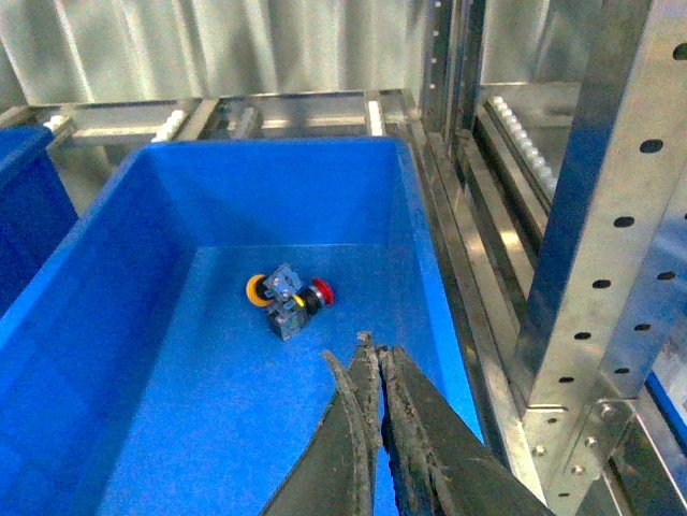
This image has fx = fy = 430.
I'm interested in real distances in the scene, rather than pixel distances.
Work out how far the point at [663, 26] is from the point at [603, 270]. 15.0 cm.
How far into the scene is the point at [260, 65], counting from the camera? 104.3 cm.
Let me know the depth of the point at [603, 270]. 29.3 cm.
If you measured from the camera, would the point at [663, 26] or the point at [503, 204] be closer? The point at [663, 26].
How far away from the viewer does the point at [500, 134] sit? 89.5 cm.
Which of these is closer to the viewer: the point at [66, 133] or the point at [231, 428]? The point at [231, 428].
